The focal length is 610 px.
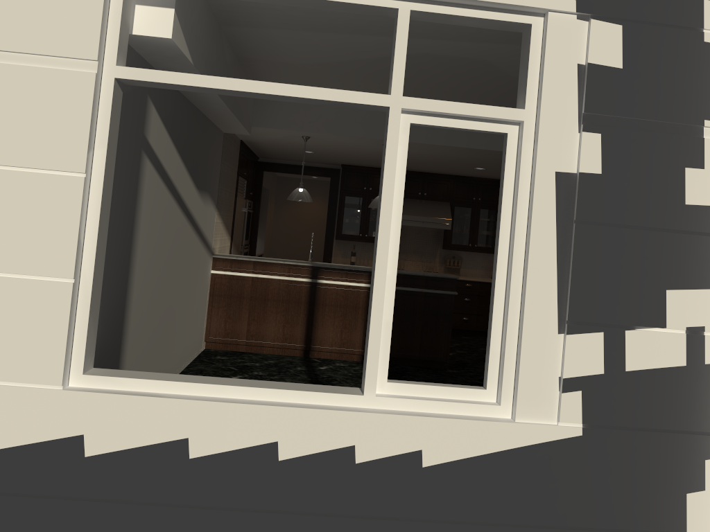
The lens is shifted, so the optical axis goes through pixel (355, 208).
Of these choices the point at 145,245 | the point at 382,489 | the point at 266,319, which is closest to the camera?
the point at 382,489

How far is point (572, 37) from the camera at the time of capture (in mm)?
3309

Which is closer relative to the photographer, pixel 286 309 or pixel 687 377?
pixel 687 377

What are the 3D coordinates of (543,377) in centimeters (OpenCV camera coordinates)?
(100, 90, 324)

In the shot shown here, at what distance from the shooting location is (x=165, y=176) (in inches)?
185

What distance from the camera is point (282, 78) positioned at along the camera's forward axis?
628 centimetres

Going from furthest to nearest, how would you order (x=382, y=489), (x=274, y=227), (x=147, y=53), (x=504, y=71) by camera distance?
(x=274, y=227) > (x=504, y=71) > (x=147, y=53) > (x=382, y=489)

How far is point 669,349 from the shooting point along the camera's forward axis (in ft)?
10.8

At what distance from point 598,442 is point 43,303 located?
2944 millimetres

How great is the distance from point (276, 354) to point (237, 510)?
4020 millimetres

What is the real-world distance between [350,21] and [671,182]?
237cm

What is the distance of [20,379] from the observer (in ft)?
9.96

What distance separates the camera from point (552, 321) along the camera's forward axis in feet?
10.7

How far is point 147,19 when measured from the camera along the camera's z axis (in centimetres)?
343

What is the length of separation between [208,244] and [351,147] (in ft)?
7.69

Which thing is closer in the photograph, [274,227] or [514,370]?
[514,370]

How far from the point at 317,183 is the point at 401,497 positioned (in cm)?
1105

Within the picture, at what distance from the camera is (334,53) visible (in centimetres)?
522

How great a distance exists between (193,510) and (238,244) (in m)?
6.01

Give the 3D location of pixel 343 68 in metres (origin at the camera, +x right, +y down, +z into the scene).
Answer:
(-0.11, -1.29, 5.66)

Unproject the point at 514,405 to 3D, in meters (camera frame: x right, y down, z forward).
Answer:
(0.85, 1.05, 3.26)

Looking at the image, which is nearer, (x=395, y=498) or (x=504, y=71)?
(x=395, y=498)

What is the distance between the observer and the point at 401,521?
3133 mm
